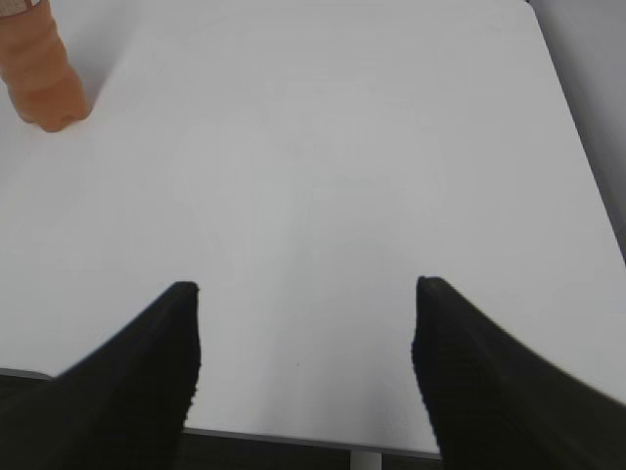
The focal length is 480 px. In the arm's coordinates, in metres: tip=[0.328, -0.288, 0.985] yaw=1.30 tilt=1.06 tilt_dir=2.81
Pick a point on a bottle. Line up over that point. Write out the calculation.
Bottle: at (46, 92)
Going straight down, the gripper lands at: (269, 466)
Offset right in the picture ≈ -0.201 m
Offset up in the picture ≈ 0.284 m
Picture right, in the arm's axes = (cos(yaw), sin(yaw)) = (cos(1.30), sin(1.30)) = (0.267, 0.964)
Picture up, in the arm's axes = (-sin(yaw), cos(yaw)) = (-0.964, 0.267)
Move = offset right × picture right + offset up × picture up = -0.201 × (0.267, 0.964) + 0.284 × (-0.964, 0.267) = (-0.327, -0.118) m
New position = tip + move = (0.328, -0.288) + (-0.327, -0.118) = (0.001, -0.406) m
Length of the move = √((-0.327)² + (-0.118)²) = 0.348 m
Lined up to begin with (within 0.02 m)? 0.348 ≥ 0.02, so no
